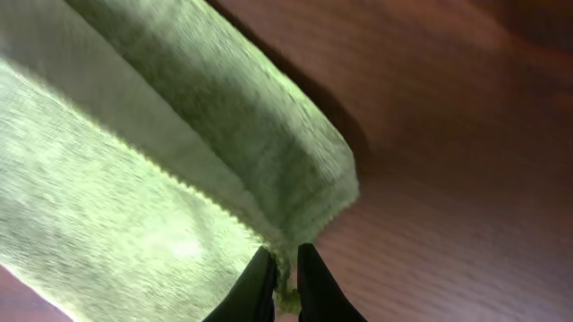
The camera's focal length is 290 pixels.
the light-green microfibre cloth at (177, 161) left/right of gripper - Left.
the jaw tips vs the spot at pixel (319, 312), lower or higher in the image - Higher.
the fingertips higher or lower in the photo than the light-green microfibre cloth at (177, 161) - Lower.
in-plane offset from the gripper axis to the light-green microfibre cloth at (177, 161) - 0.043 m to the left; 0.022 m up.
